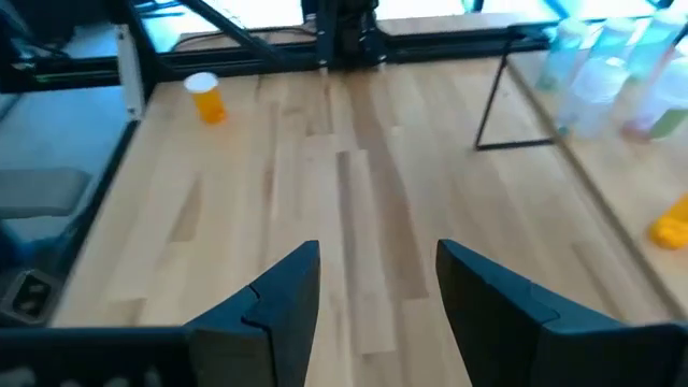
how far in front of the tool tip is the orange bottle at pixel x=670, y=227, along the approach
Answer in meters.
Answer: 0.111 m
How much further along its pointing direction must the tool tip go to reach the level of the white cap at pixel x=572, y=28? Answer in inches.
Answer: 11.2 in
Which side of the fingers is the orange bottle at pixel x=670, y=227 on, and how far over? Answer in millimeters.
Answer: 201 mm to the right
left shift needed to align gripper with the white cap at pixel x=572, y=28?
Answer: No
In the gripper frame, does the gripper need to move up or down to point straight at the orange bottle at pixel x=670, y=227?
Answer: Down
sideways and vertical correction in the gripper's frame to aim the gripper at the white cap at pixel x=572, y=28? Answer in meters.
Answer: 0.210 m to the right; 0.089 m up
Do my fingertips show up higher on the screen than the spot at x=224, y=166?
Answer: No
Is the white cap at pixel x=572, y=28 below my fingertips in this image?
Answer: No
